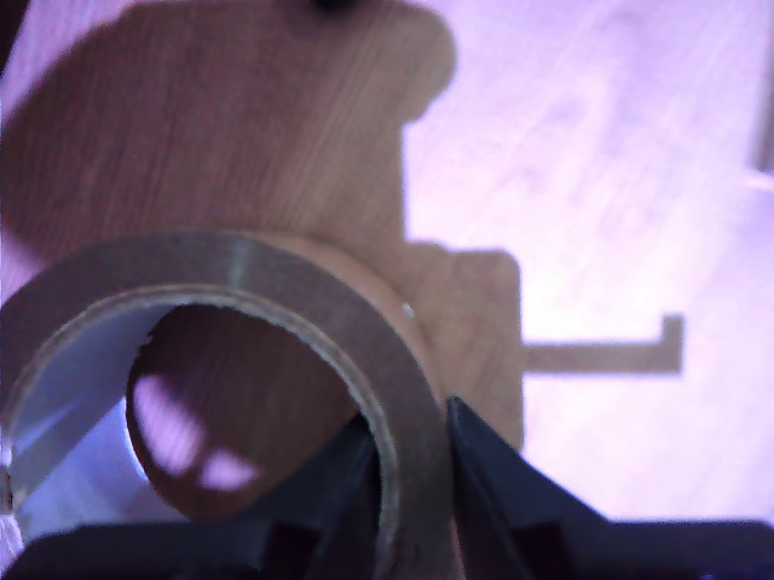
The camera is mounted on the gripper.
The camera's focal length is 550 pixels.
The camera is 16.1 cm above the table.
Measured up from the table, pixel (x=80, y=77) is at 0.0 cm.
